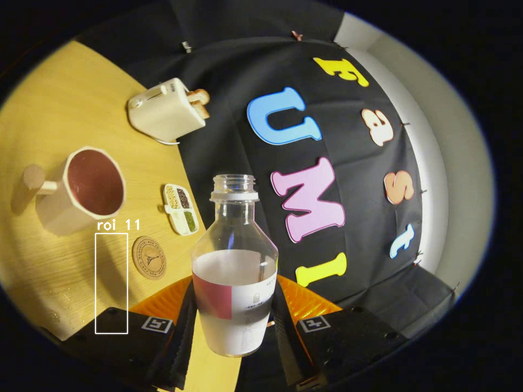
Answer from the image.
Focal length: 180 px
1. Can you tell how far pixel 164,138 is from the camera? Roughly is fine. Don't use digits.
Four hundred sixty-two millimetres
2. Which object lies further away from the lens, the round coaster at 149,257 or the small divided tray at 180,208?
The small divided tray
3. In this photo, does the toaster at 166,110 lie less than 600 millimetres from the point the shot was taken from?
Yes
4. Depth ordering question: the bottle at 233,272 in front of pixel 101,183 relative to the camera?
Yes
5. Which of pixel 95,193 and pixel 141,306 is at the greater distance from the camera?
Pixel 95,193
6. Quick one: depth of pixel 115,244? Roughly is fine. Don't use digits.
One hundred eighty-one millimetres
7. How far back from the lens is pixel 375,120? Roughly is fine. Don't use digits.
Seven hundred seventy-nine millimetres
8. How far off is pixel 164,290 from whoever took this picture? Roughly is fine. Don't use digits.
Ninety-four millimetres
